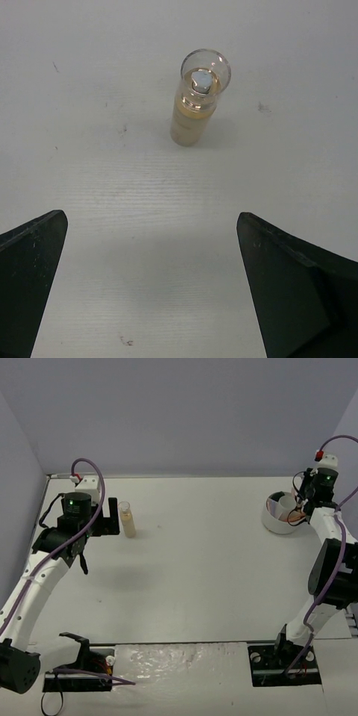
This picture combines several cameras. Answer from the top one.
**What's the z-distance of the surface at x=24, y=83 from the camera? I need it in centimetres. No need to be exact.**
39 centimetres.

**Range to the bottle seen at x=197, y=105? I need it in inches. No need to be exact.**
10 inches.

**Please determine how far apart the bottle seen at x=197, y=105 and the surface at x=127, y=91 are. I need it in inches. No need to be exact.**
7 inches.

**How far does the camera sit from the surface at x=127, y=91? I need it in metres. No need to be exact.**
0.40 metres.

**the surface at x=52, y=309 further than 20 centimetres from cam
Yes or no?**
Yes.

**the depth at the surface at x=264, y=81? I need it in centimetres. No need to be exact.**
42 centimetres.

